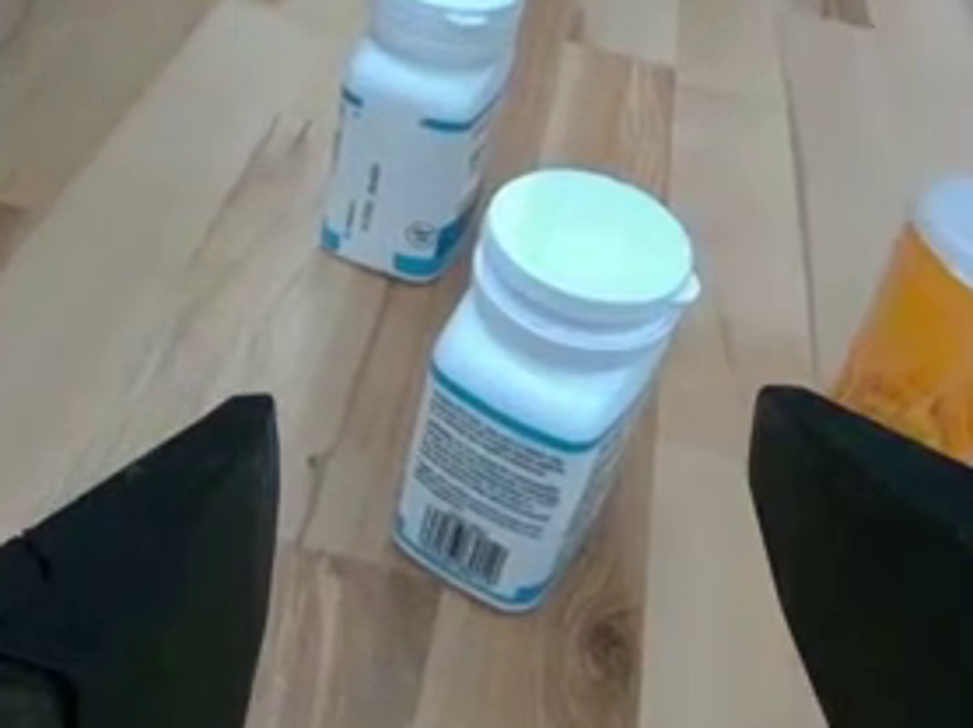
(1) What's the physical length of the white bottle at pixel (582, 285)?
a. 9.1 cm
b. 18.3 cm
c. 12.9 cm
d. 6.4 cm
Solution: a
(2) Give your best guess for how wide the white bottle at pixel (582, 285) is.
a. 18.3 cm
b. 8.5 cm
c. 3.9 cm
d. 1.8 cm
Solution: c
